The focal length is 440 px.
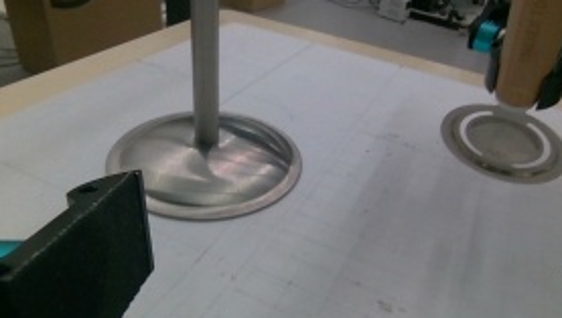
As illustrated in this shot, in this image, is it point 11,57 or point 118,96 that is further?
point 11,57

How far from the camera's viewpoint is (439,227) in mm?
308

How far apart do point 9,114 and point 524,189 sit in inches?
17.33

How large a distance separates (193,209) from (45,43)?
66.24 inches

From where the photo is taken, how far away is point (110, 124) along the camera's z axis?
0.391 m

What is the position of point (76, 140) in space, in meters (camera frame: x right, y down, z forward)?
(-0.163, -0.015, 0.365)

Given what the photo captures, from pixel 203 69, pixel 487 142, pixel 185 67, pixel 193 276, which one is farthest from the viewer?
pixel 185 67

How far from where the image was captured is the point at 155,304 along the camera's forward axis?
24.0 centimetres

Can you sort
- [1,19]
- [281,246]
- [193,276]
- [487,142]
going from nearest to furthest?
[193,276]
[281,246]
[487,142]
[1,19]

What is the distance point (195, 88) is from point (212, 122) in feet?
0.100

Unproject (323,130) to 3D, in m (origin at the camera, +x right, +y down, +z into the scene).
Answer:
(0.040, -0.026, 0.409)

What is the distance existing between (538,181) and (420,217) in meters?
0.136

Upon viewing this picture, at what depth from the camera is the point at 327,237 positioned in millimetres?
292

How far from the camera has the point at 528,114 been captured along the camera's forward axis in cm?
46.4

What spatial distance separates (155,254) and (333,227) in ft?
0.381

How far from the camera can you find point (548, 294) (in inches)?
10.31

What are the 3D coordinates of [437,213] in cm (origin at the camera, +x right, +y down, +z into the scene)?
(11.8, 4.1, 32.2)

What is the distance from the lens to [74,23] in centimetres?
170.6

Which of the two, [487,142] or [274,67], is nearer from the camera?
[487,142]

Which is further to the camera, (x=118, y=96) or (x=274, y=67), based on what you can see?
(x=274, y=67)

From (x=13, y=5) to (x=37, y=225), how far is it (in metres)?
1.757

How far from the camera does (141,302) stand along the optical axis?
0.240m

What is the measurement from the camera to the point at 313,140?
0.394 meters
